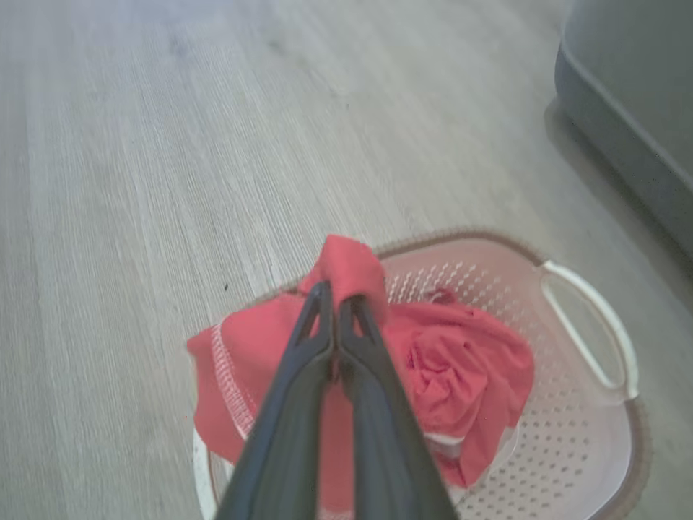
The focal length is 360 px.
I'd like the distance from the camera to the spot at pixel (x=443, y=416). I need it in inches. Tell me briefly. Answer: Estimated at 11.2 inches.
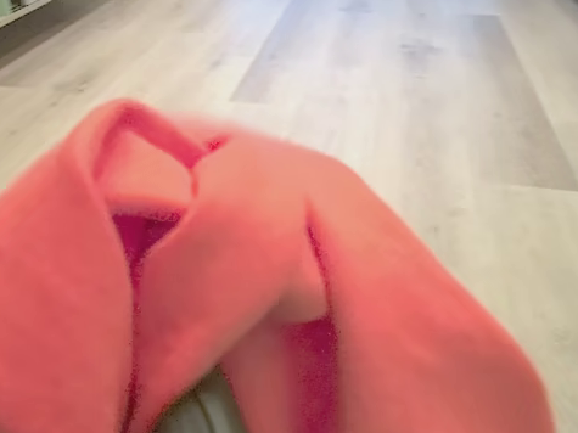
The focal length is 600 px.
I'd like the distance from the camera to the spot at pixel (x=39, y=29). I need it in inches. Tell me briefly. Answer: Estimated at 87.6 inches.
